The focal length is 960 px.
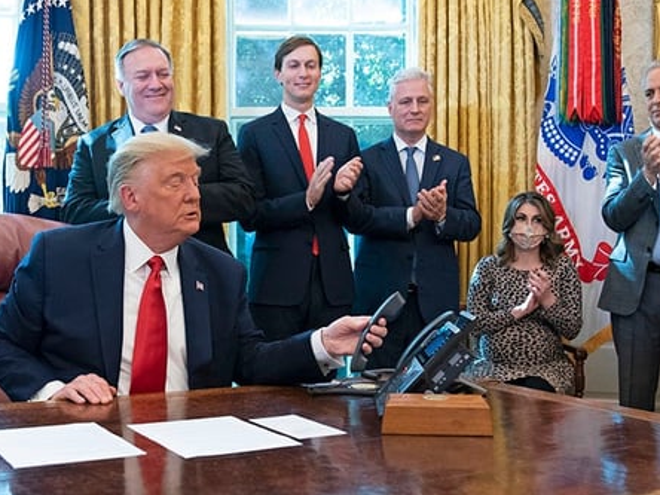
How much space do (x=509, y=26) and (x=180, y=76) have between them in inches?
77.7

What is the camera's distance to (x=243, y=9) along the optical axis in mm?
5617

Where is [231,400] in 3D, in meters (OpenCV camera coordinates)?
(-0.23, 0.35, 2.18)

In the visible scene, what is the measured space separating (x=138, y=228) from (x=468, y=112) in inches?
139

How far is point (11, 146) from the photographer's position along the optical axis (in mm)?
4660

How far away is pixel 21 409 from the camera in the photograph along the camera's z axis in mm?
2008

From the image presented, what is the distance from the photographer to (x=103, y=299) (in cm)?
237

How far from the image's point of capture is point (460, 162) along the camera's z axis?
4.41 meters

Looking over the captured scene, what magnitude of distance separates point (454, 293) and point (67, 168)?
201cm

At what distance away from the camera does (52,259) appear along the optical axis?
239 centimetres

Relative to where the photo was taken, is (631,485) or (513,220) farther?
(513,220)

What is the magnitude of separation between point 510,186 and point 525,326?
167 cm

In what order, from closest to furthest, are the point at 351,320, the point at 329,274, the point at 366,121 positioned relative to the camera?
the point at 351,320
the point at 329,274
the point at 366,121

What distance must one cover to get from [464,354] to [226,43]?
148 inches

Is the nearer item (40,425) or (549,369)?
(40,425)

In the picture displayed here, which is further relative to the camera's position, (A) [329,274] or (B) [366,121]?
(B) [366,121]

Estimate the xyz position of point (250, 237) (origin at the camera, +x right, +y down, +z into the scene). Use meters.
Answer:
(-0.44, -0.06, 5.27)

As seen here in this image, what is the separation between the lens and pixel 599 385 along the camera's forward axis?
573cm

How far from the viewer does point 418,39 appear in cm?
569

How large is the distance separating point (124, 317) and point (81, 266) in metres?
0.17

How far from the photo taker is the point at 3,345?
2.33 metres

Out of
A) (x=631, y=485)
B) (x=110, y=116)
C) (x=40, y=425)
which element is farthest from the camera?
(x=110, y=116)

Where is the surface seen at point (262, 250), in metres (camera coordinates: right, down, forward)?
(-0.29, 0.01, 4.00)
